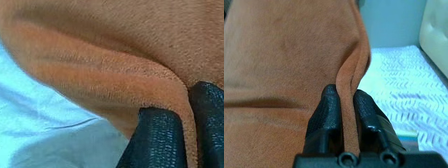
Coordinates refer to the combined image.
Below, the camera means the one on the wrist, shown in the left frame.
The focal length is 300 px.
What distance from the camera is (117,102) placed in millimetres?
90

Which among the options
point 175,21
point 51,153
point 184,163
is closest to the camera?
point 184,163

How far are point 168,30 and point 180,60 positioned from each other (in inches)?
0.40

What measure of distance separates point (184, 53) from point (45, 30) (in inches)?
2.05

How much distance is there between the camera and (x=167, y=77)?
8.5 centimetres

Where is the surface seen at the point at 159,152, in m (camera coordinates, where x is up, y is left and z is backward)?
(-0.015, -0.010, -0.062)

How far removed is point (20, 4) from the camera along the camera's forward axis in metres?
0.12

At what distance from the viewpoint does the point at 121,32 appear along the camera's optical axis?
0.316ft

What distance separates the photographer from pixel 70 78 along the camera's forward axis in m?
0.10

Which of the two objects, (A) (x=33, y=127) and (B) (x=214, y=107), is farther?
(A) (x=33, y=127)

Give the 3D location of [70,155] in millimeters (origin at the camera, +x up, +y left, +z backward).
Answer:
(-101, 57, -431)

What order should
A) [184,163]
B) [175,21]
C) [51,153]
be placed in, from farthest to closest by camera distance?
[51,153] → [175,21] → [184,163]

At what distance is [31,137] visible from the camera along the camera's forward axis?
0.47 metres

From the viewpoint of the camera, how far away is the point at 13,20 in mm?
121

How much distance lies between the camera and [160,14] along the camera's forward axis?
9.1 cm

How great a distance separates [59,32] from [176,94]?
51 millimetres

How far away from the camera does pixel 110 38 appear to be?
0.10 meters

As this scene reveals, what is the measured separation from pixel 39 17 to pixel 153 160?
7.3 centimetres

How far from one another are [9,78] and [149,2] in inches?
21.98

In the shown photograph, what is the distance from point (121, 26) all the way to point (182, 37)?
20mm

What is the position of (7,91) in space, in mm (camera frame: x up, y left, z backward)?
(-13, 191, -579)

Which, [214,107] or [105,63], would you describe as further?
[105,63]

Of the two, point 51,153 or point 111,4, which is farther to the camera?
point 51,153
